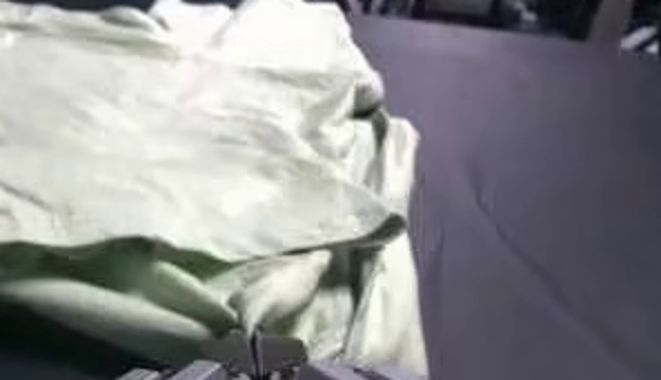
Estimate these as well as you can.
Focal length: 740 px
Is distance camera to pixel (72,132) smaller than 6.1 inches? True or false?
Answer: false
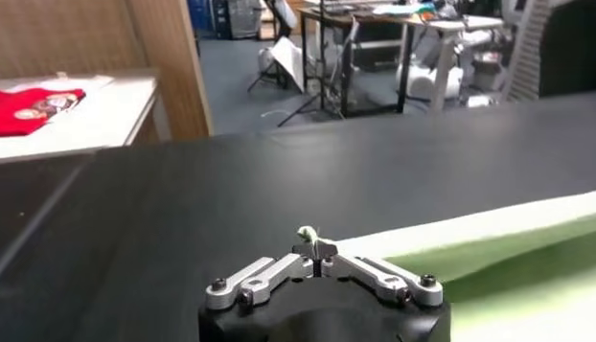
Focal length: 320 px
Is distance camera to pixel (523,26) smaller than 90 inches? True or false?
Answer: true
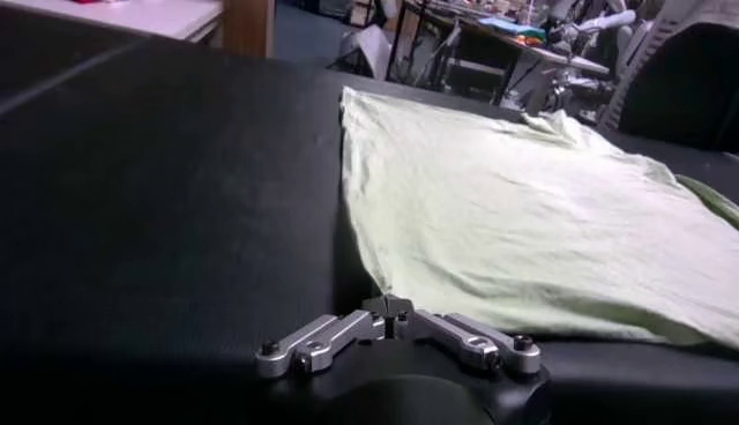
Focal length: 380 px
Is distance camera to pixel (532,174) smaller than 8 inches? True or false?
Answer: false
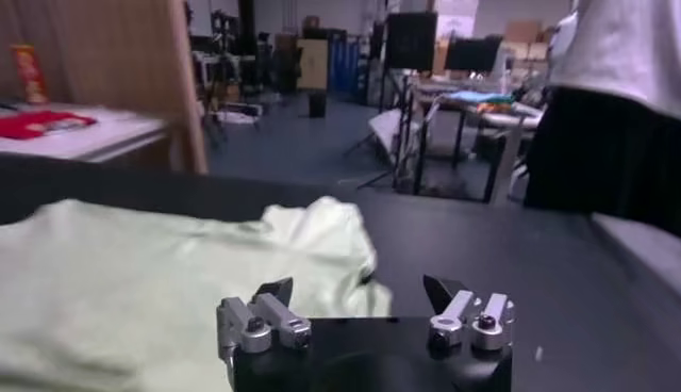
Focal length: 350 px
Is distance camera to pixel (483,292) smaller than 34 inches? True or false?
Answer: true
